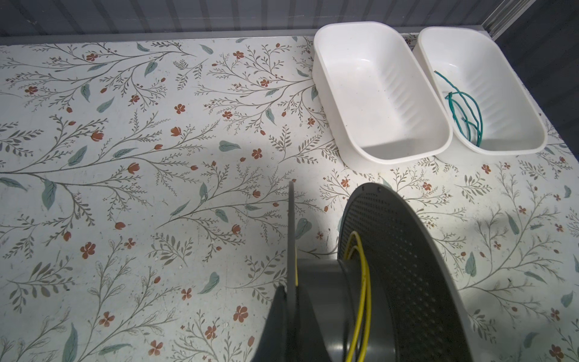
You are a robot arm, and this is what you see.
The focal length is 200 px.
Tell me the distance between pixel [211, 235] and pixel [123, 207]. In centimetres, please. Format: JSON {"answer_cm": 12}
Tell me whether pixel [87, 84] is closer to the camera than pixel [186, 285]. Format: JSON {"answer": false}
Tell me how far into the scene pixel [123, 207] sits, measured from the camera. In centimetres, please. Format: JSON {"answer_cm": 26}
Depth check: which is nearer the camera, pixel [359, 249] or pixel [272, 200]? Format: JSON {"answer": "pixel [359, 249]"}
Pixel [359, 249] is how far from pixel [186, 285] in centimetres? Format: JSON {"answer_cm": 21}
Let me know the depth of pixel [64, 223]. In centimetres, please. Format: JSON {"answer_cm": 25}
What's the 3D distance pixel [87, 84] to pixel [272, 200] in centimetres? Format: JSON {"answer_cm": 34}
